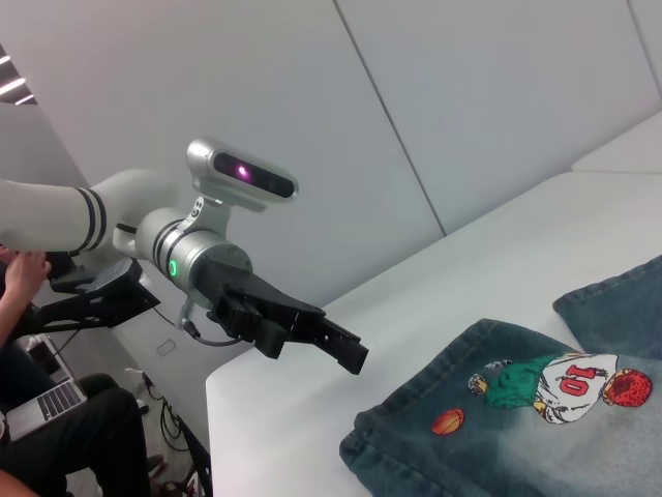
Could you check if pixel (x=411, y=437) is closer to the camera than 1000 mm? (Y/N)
Y.

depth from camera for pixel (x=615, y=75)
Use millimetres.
931 mm.

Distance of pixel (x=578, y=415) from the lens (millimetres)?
415 mm.

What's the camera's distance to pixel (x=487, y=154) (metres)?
0.916 m.

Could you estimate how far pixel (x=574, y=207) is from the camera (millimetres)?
778 mm.

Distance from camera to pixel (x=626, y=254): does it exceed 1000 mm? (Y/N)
N.

